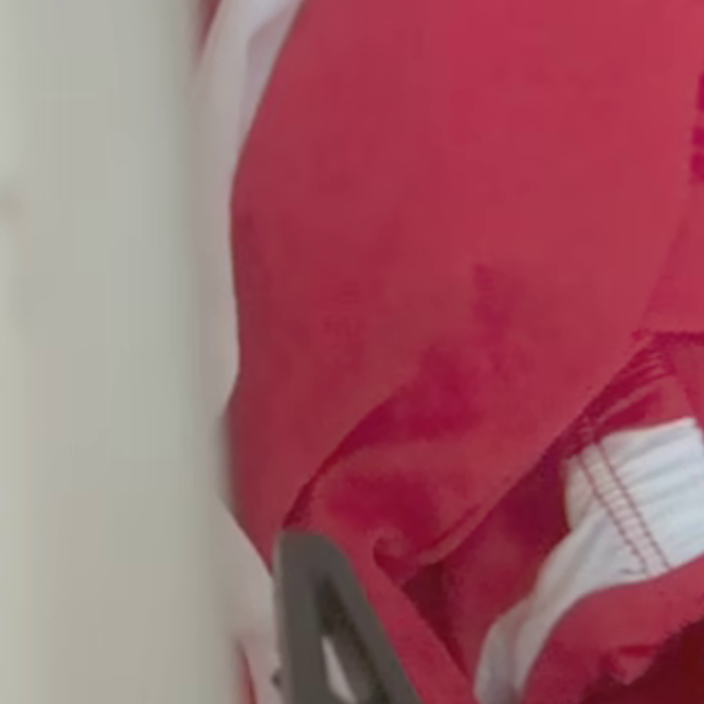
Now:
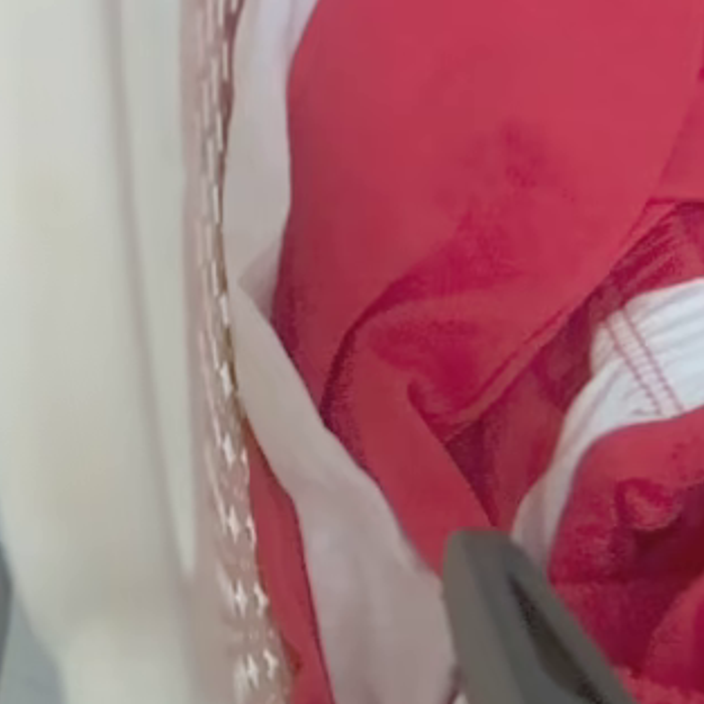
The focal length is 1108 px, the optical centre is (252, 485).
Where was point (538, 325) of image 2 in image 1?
[509, 470]
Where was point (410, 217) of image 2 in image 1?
[373, 366]
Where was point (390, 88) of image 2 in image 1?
[345, 221]
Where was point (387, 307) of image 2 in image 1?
[347, 454]
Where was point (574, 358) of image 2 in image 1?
[548, 496]
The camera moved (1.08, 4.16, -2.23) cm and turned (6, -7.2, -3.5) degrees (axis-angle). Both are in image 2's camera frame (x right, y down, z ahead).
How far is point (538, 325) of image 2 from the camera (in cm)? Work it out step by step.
Match in image 1: (509, 470)
Lens distortion: small
Corrected for the turn = (509, 470) rotated by (-6, 7.2, 3.5) degrees = (660, 609)
Shift in y = 609 - 325 = 284 px
Pixels from centre = 609 - 485 = 124 px
Depth = (focal length × move down - pixels from centre × move ahead) / shift = (1108 × 4.16 - 124 × (-2.23)) / 284 = (4609.28 - (-276.52)) / 284 = 4885.8 / 284 = 17.2 cm
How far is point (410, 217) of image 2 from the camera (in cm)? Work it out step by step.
Match in image 1: (373, 366)
Lens distortion: small
Corrected for the turn = (373, 366) rotated by (-6, 7.2, 3.5) degrees = (519, 493)
Shift in y = 493 - 217 = 276 px
Pixels from centre = 493 - 485 = 8 px
Depth = (focal length × move down - pixels from centre × move ahead) / shift = (1108 × 4.16 - 8 × (-2.23)) / 276 = (4609.28 - (-17.84)) / 276 = 4627.12 / 276 = 16.8 cm
